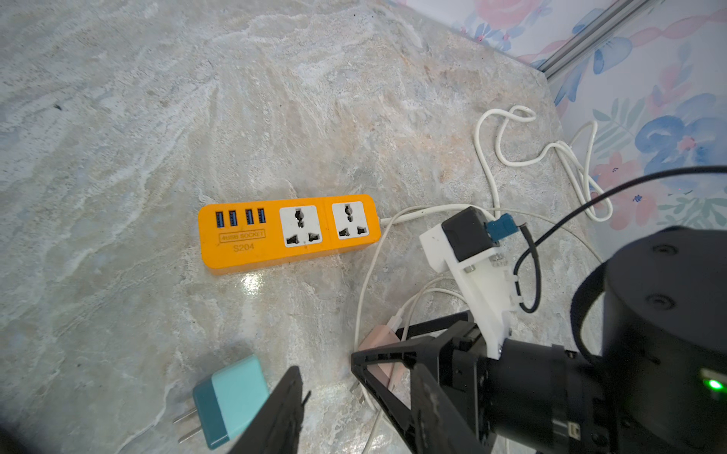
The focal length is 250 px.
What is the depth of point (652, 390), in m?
0.092
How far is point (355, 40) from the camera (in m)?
0.362
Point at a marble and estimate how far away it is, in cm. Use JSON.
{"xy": [170, 108], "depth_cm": 23.7}
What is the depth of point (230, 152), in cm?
24.9
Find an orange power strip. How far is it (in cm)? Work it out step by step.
Location: (253, 235)
Opposite edges: (200, 241), (378, 220)
Span in the image = √((378 - 200)² + (241 - 220)²) = 179 px
True span ≈ 15.7 cm
Distance = focal length × true span / span in the image = 250 × 15.7 / 179 = 21.9 cm
